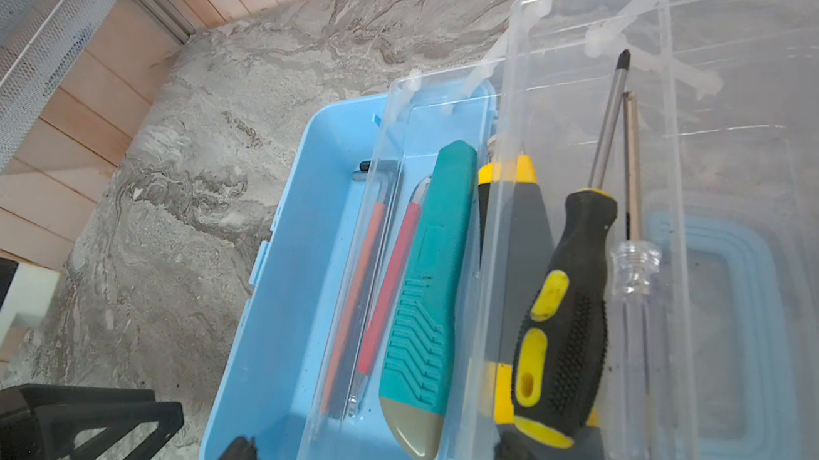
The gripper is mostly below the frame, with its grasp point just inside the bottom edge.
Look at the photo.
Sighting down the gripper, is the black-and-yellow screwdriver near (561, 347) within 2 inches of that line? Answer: nope
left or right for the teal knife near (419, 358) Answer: right
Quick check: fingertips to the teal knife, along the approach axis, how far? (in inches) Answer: roughly 3.4 inches
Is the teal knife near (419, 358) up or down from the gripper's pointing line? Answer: down
